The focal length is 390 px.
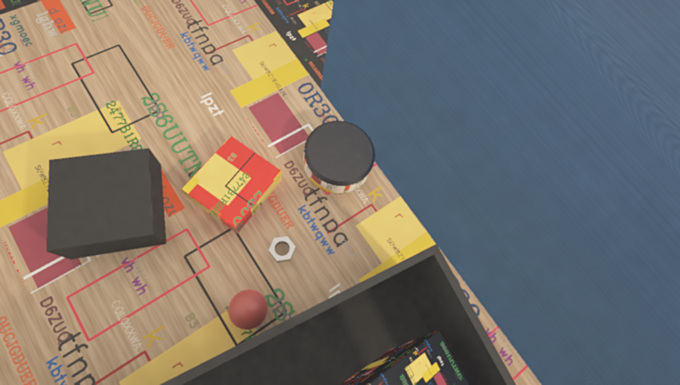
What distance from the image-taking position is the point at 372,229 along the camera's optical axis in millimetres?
469

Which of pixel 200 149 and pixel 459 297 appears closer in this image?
pixel 459 297

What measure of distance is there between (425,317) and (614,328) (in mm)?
473

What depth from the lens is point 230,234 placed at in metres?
0.45

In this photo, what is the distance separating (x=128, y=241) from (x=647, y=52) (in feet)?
1.91

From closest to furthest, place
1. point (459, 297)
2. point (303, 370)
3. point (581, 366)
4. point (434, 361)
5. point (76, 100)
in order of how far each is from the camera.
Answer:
point (434, 361)
point (459, 297)
point (303, 370)
point (76, 100)
point (581, 366)

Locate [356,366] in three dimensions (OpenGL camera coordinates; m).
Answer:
(0.017, -0.184, -0.413)

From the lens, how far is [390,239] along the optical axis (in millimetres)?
468

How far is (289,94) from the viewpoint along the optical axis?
516 mm

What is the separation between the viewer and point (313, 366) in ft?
1.34

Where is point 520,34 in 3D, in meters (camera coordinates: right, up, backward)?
(0.249, 0.218, -0.539)

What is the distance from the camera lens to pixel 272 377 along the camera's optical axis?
0.40 m

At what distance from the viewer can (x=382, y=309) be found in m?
0.44

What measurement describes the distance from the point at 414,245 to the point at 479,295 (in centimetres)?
67.0

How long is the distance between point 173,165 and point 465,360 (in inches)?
14.98

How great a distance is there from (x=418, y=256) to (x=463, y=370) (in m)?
0.14

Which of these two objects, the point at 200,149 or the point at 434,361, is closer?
the point at 434,361

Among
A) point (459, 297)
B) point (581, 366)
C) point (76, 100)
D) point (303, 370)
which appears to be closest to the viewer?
point (459, 297)

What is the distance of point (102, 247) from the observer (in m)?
0.40

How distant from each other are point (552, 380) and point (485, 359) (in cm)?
79.8

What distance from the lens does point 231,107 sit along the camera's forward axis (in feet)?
1.64

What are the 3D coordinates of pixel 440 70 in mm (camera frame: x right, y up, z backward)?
(183, 223, -713)

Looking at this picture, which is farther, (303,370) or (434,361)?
(303,370)
